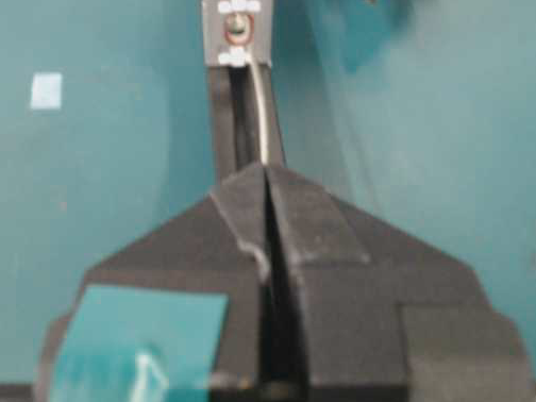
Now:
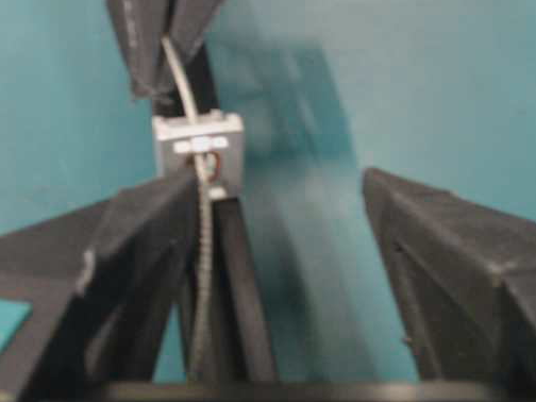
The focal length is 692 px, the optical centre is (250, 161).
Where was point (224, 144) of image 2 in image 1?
[257, 7]
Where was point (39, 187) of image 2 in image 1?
[103, 74]
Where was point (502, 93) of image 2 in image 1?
[499, 25]
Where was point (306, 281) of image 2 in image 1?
[320, 153]
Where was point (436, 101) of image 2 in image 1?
[441, 28]
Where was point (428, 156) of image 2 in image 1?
[429, 69]
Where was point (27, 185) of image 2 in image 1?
[93, 72]
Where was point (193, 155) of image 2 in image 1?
[232, 16]
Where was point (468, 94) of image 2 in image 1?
[469, 24]
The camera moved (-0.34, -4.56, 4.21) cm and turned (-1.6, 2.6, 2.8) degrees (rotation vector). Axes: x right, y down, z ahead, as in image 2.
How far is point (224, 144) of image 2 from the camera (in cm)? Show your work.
Match in image 1: (257, 7)
Lens distortion: small
Corrected for the turn = (257, 7) rotated by (1.6, -2.6, -2.8) degrees = (217, -13)
Parallax in y = -13 - 144 = -157 px
Pixels from centre = -13 - 161 = -174 px
Depth = (focal length * move down - pixels from centre * move ahead) / parallax = (692 * (-4.56) - (-174) * 4.21) / (-157) = (-3155.52 - (-732.54)) / (-157) = -2422.98 / (-157) = 15.4 cm
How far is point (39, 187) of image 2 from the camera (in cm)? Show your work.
Match in image 1: (103, 74)
Lens distortion: small
Corrected for the turn = (103, 74) rotated by (1.6, -2.6, -2.8) degrees = (65, 61)
Parallax in y = 61 - 187 = -126 px
Pixels from centre = 61 - 161 = -100 px
Depth = (focal length * move down - pixels from centre * move ahead) / parallax = (692 * (-4.56) - (-100) * 4.21) / (-126) = (-3155.52 - (-421)) / (-126) = -2734.52 / (-126) = 21.7 cm
